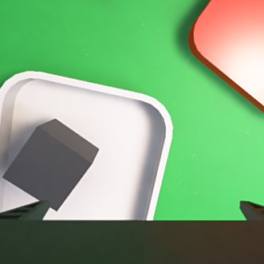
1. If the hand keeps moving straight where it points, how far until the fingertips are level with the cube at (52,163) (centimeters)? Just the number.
10.2
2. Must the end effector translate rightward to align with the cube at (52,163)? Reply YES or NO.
NO
